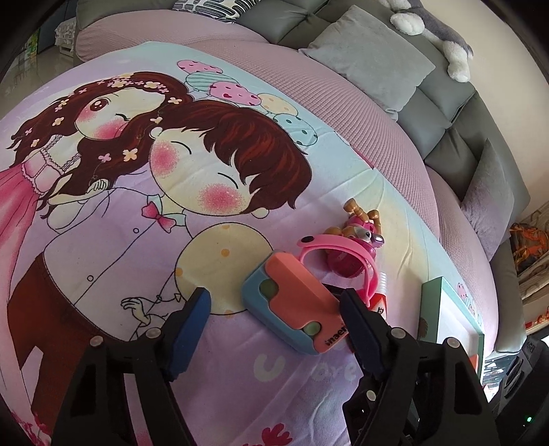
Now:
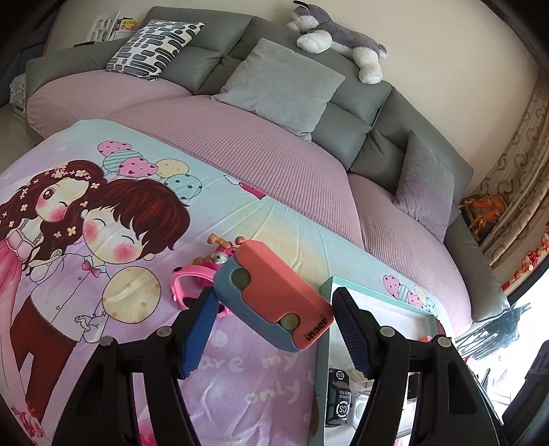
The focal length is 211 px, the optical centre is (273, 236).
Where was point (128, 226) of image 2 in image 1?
[227, 162]
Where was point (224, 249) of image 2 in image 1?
[364, 223]
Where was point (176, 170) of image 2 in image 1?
[284, 109]
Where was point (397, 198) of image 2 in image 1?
[465, 204]
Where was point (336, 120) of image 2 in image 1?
[421, 107]
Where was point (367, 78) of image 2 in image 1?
[456, 75]
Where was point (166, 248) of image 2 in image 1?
[286, 204]
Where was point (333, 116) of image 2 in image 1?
[418, 102]
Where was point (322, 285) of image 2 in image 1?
[424, 284]
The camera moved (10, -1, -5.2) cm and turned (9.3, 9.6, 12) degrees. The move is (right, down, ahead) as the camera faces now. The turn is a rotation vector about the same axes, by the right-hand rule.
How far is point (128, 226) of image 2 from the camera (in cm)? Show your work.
Same point in image 1: (227, 162)
Lens distortion: too large to triangulate
Depth by eye ~ 20.5 cm
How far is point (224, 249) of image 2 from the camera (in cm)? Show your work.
Same point in image 1: (364, 223)
Lens distortion: too large to triangulate
Depth by eye ~ 22.9 cm
